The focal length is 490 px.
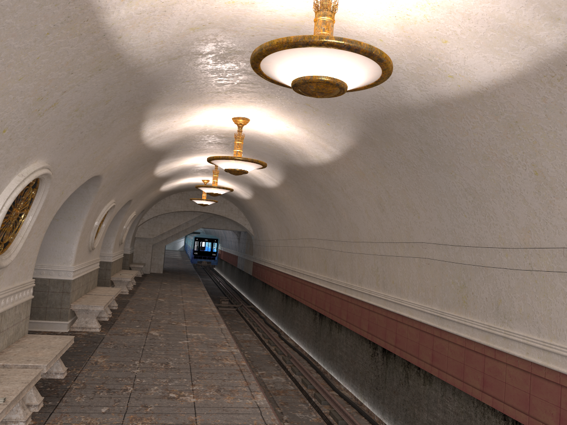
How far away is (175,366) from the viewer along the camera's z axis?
24.4ft

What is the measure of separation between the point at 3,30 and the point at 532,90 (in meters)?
3.82

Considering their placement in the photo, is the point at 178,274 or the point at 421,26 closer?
the point at 421,26

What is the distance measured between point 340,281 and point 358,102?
19.2ft

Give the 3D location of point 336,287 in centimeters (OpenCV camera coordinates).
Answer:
(123, 174, 1139)

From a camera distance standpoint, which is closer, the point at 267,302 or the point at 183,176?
the point at 183,176

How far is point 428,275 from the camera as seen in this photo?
7268 mm

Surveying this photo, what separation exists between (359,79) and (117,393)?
4821 mm

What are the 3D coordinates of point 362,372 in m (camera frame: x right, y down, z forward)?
(1.57, 3.18, 9.74)

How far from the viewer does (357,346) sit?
1010cm

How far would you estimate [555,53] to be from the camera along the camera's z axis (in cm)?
355

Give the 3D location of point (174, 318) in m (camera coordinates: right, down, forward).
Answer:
(-2.59, 2.51, 11.63)

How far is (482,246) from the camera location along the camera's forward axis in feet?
19.3

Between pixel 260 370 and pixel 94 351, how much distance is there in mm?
4967

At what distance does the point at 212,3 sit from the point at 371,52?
1.57 metres

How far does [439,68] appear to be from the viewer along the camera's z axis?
4518mm

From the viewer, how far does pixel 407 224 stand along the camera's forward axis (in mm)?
7575

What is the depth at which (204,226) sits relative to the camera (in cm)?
2470

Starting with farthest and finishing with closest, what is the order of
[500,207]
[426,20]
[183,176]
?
[183,176], [500,207], [426,20]

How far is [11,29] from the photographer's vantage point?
2.91m

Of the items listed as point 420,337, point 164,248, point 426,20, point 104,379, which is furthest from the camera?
point 164,248

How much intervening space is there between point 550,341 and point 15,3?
209 inches

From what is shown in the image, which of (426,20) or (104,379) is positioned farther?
(104,379)
